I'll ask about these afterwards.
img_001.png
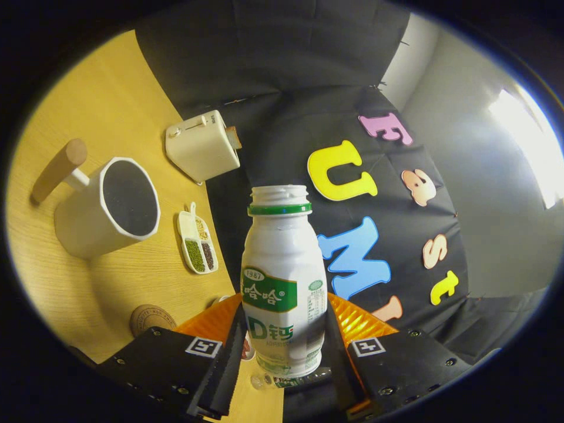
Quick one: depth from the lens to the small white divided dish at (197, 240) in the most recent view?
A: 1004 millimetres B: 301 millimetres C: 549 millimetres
C
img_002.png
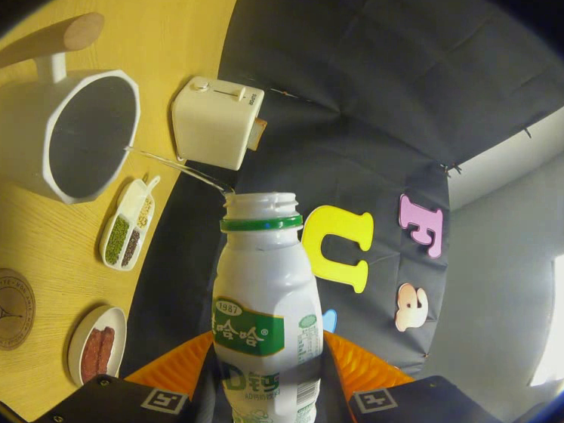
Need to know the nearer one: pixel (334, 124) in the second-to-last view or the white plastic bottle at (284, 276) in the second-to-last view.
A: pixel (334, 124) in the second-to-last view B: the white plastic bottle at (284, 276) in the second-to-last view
B
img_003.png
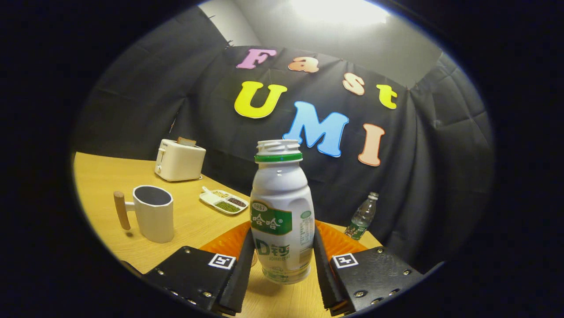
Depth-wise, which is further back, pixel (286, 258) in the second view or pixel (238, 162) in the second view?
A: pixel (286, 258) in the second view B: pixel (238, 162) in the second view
B
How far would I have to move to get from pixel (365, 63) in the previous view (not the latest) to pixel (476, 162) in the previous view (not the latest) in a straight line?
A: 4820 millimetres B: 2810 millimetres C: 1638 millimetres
C
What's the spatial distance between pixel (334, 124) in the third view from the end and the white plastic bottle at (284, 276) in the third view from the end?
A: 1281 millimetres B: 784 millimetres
A
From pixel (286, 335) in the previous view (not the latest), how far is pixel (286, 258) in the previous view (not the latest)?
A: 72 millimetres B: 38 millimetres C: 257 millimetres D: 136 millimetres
B
